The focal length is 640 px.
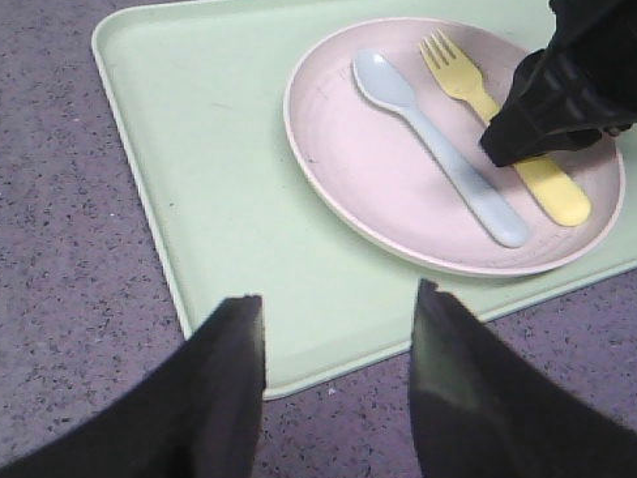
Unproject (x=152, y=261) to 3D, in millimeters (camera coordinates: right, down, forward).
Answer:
(-81, 11, 317)

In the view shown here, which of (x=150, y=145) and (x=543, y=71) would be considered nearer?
(x=543, y=71)

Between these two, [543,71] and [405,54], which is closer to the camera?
[543,71]

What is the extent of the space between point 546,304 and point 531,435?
11.18 inches

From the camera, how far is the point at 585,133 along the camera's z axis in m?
0.33

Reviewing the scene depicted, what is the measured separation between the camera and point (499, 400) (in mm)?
79

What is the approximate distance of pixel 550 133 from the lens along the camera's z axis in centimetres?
31.0

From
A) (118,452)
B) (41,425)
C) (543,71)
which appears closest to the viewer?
(118,452)

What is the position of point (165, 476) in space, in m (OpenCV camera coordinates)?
(-0.016, 0.025, 0.071)

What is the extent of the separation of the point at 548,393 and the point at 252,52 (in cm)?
36.7

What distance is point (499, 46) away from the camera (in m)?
0.42

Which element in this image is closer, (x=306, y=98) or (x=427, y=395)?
(x=427, y=395)

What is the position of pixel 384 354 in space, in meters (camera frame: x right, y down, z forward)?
(0.030, 0.052, 0.296)

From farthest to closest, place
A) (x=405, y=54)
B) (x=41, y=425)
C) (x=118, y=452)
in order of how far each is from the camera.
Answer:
(x=405, y=54) > (x=41, y=425) > (x=118, y=452)

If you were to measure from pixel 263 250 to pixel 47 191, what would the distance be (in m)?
0.11

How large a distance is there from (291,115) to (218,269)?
9.5 cm

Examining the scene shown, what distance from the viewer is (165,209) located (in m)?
0.33

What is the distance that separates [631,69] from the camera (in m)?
0.28

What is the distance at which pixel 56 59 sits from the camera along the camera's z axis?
15.16 inches

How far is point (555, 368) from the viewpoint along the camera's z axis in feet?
1.04

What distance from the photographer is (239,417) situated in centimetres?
10.1

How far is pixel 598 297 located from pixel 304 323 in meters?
0.16

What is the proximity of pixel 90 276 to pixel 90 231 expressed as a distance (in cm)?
2.5
